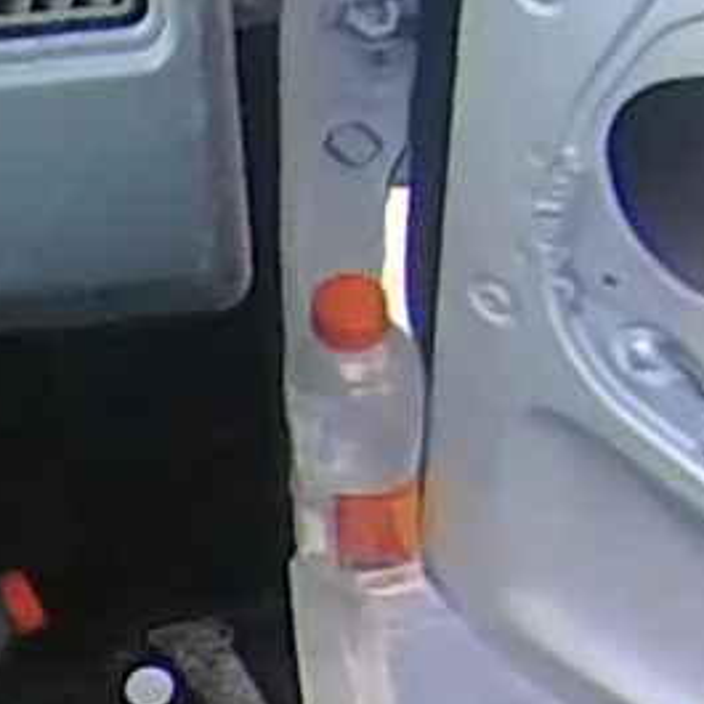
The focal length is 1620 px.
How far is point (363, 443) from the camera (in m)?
0.88
